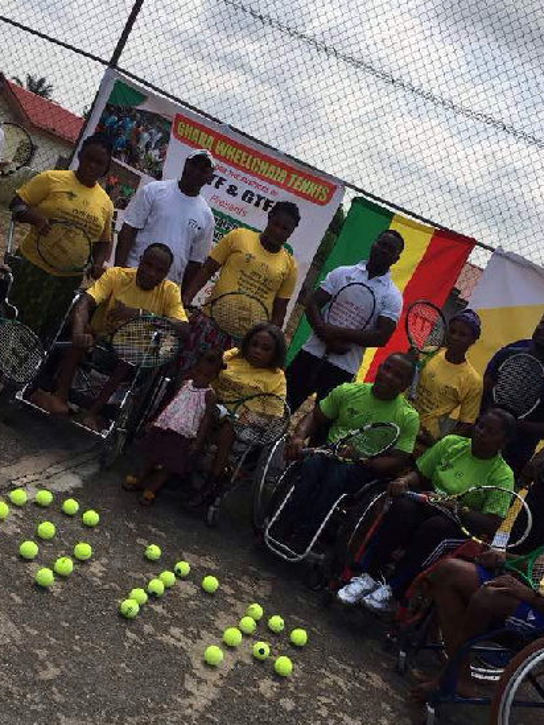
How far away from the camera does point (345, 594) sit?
483cm

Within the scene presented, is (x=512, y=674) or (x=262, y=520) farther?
(x=262, y=520)

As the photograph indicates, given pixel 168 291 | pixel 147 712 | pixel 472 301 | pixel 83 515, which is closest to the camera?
pixel 147 712

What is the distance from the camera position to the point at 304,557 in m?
5.10

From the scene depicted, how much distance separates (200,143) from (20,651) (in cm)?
504

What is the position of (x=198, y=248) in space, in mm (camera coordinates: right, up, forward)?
(-542, 839, 6368)

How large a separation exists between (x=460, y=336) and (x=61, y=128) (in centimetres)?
2580

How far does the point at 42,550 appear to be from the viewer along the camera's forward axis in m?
4.11

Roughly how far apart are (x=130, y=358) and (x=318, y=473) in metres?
1.46

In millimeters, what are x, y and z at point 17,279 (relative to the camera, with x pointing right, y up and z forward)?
(-1787, 584, 6028)

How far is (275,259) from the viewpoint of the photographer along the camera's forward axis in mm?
6242

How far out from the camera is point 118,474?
566cm

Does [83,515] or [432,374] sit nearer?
[83,515]

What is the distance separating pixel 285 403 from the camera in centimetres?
536

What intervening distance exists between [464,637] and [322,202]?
13.3ft

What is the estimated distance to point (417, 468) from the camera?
17.2ft

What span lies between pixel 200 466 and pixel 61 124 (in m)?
27.4

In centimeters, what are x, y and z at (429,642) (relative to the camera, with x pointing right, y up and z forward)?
(86, -153, 467)

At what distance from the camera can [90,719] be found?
3.04m

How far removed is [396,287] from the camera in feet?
22.8

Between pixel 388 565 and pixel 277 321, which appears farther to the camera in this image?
pixel 277 321

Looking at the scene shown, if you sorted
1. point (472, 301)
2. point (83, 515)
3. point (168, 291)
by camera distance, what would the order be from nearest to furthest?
point (83, 515)
point (168, 291)
point (472, 301)

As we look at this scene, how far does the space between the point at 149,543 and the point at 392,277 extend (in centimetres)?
339
